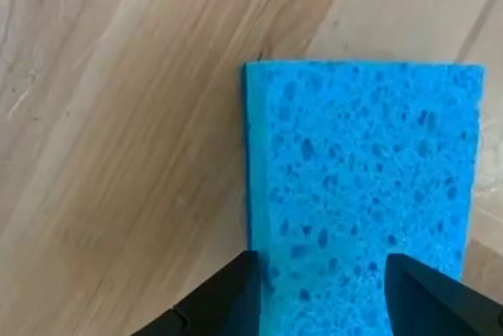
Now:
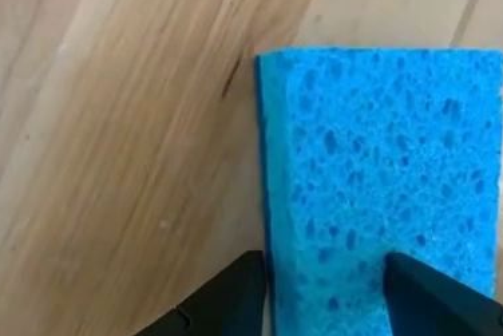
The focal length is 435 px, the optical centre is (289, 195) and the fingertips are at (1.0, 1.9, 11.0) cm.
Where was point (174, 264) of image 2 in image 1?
[187, 234]
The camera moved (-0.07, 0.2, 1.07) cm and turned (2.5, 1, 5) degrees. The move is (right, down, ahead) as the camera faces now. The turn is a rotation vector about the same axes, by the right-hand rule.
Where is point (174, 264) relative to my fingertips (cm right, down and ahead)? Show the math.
In image 1: (187, 234)
Lens distortion: small
With the camera's turn undone = (187, 234) rotated by (-2.5, -1, -5) degrees = (183, 263)
Shift in x = 183 − 174 = 9 px, too small to triangulate
Depth ≈ 9.6 cm
Right of the camera = (x − centre x) × depth ÷ focal length = (174 − 289) × 9.6 ÷ 435 = -2.5 cm
Down from the camera = (y − centre y) × depth ÷ focal length = (264 − 195) × 9.6 ÷ 435 = 1.5 cm
Offset = (right, down, depth) − fingertips = (-2.5, 1.5, 9.6) − (1.0, 1.9, 11.0) = (-3.5, -0.4, -1.4) cm
Between the fingers? maybe
